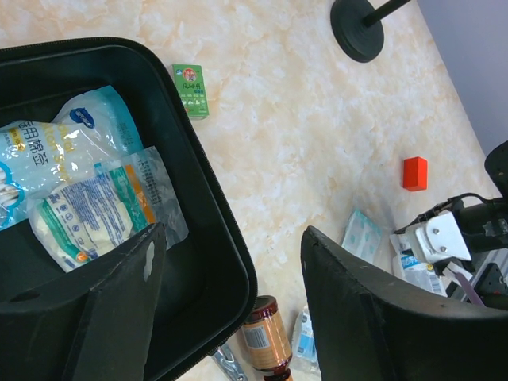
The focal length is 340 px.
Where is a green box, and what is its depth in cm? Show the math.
Pixel: (188, 77)
Opposite edges: (186, 64), (195, 118)
Size in pixels = sqrt((195 - 186)^2 + (118 - 64)^2) = 55 px
Actual size: about 5.9 cm
Depth = focal length * actual size / size in pixels = 340 * 5.9 / 55 = 36.5 cm
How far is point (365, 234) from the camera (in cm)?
49.0
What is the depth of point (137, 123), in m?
0.337
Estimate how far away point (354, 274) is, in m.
0.091
